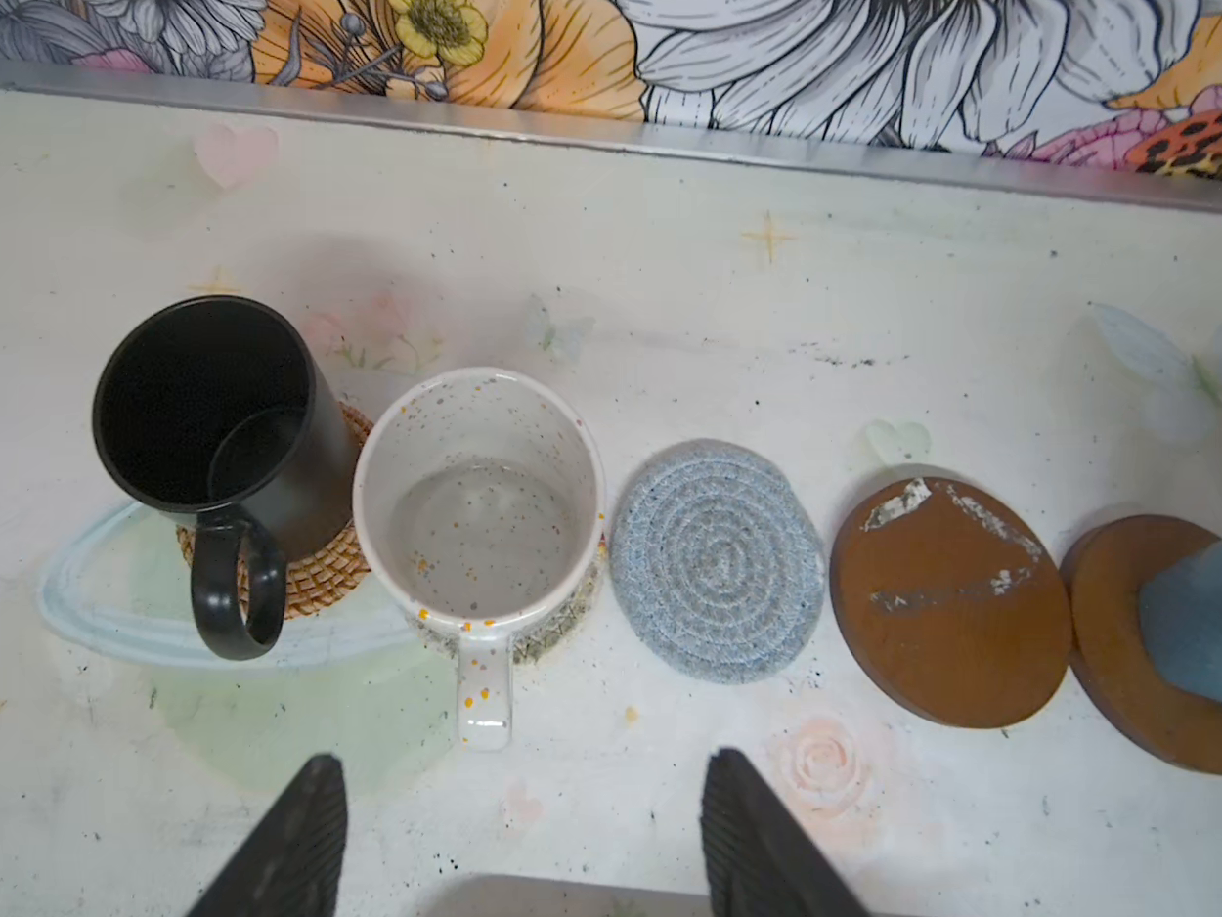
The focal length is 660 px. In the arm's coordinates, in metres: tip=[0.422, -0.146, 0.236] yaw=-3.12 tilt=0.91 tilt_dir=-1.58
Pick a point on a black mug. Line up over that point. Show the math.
Black mug: pixel (221, 429)
Spot straight below the gripper: (505, 767)
Offset right in the image ≈ -0.135 m
Offset up in the image ≈ 0.136 m
Image right, in the arm's axes = (cos(yaw), sin(yaw)) = (cos(-3.12), sin(-3.12)) = (-1.000, -0.022)
Image up, in the arm's axes = (-sin(yaw), cos(yaw)) = (0.022, -1.000)
Move = offset right * image right + offset up * image up = -0.135 * (-1.000, -0.022) + 0.136 * (0.022, -1.000) = (0.138, -0.133) m
Target = tip + move = (0.422, -0.146) + (0.138, -0.133) = (0.560, -0.279) m
Length of the move = sqrt(0.138^2 + (-0.133)^2) = 0.192 m
Lined up to begin with (within 0.02 m)? 0.192 >= 0.02, so no
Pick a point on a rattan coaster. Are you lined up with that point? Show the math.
Rattan coaster: pixel (326, 576)
Spot straight below the gripper: (505, 767)
Offset right in the image ≈ -0.085 m
Offset up in the image ≈ 0.078 m
Image right, in the arm's axes = (cos(yaw), sin(yaw)) = (cos(-3.12), sin(-3.12)) = (-1.000, -0.022)
Image up, in the arm's axes = (-sin(yaw), cos(yaw)) = (0.022, -1.000)
Move = offset right * image right + offset up * image up = -0.085 * (-1.000, -0.022) + 0.078 * (0.022, -1.000) = (0.087, -0.076) m
Target = tip + move = (0.422, -0.146) + (0.087, -0.076) = (0.509, -0.222) m
Length of the move = sqrt(0.087^2 + (-0.076)^2) = 0.116 m
Lined up (within 0.02 m)? 0.116 >= 0.02, so no
